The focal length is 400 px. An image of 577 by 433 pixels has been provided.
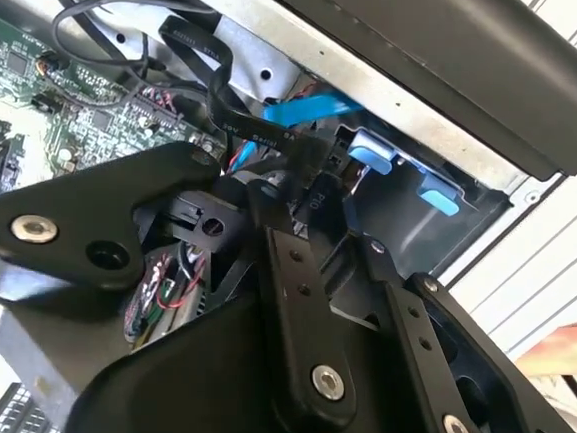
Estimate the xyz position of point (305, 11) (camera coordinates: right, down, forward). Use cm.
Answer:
(0.5, -5.7, 10.8)

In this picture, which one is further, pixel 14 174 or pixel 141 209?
pixel 14 174

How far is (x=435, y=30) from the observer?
0.110 meters

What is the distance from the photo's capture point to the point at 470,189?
15.2 centimetres

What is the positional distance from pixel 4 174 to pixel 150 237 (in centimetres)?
27.7

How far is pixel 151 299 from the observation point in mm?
317

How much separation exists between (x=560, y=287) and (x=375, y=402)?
0.394 m

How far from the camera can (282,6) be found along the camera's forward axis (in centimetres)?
11.0

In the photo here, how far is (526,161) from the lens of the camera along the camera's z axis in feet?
0.426

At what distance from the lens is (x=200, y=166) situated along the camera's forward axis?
11.0cm

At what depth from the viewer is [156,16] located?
174 millimetres

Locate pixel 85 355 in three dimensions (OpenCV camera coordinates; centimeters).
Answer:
(-3.3, 2.3, 6.5)

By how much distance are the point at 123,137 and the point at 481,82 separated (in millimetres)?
249

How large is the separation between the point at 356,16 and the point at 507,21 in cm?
4.5

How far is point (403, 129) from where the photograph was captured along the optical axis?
0.411ft

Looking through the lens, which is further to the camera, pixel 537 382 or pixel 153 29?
pixel 537 382

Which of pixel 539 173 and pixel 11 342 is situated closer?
pixel 11 342

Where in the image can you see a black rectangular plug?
(306,154)
